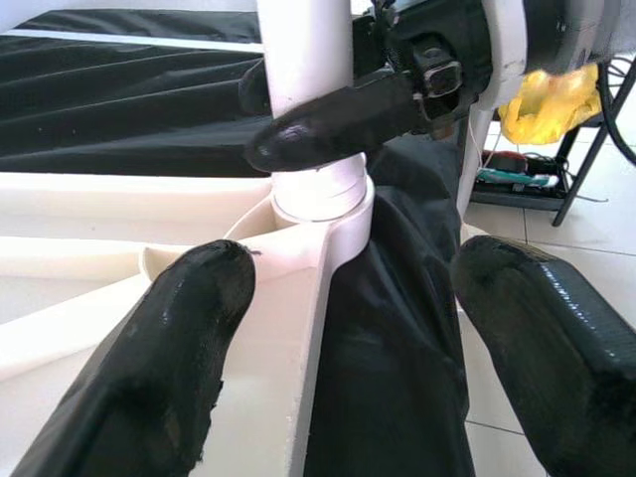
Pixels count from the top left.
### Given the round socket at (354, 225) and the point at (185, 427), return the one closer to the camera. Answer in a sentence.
Pretty sure it's the point at (185, 427).

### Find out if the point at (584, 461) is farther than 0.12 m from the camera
no

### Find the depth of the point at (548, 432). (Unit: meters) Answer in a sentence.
The point at (548, 432) sits about 0.067 m away.

